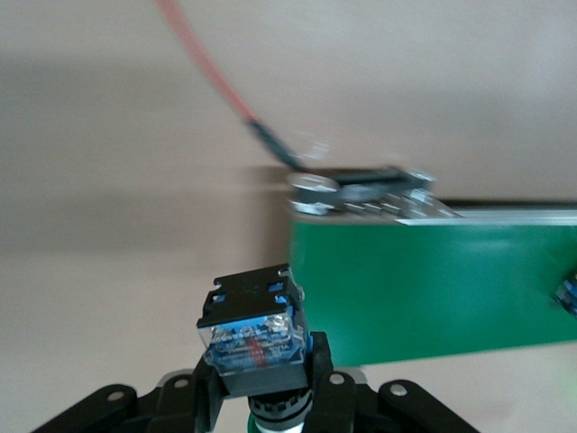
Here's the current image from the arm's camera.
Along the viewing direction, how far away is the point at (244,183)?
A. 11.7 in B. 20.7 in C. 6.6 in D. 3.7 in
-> A
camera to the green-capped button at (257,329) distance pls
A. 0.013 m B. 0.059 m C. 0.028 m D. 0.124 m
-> D
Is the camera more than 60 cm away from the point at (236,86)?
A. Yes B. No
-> B
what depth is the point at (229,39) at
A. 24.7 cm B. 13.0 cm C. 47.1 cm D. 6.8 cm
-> A
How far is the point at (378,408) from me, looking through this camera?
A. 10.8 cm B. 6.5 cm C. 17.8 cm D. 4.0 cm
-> A
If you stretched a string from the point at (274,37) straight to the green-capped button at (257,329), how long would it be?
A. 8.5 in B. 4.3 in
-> A
